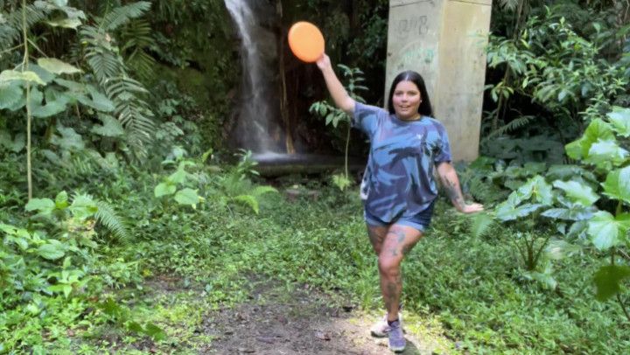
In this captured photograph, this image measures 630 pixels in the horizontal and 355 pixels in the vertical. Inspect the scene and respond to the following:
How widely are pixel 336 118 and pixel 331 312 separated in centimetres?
362

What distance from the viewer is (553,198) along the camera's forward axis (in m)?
3.55

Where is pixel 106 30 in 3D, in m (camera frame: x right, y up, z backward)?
(-2.37, 1.68, -5.82)

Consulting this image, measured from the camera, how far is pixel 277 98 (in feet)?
37.1

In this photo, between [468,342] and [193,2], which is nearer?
[468,342]

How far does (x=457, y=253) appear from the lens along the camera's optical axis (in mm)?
4723

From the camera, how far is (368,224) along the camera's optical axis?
328 cm

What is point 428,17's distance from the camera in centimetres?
677

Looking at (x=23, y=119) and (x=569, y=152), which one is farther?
(x=23, y=119)

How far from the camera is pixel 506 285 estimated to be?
4.05m

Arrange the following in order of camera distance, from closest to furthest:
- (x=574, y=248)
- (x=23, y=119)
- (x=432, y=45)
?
(x=574, y=248) < (x=23, y=119) < (x=432, y=45)

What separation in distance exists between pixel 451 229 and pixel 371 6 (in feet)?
19.5

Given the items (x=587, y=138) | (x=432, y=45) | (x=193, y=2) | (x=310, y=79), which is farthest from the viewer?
(x=310, y=79)

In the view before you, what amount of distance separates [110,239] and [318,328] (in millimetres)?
2078

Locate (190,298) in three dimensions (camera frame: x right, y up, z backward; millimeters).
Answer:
(-917, -891, -3760)

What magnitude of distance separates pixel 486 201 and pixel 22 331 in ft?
16.5

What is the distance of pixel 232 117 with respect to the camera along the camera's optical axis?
1041 centimetres

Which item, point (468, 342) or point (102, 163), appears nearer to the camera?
point (468, 342)

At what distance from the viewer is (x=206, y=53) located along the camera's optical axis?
9.83 m

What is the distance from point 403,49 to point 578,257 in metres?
3.76

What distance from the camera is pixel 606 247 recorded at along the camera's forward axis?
2.33 meters

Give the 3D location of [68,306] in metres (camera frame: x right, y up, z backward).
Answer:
(-1.57, -0.82, -3.25)

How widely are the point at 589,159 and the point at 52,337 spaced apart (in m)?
3.22
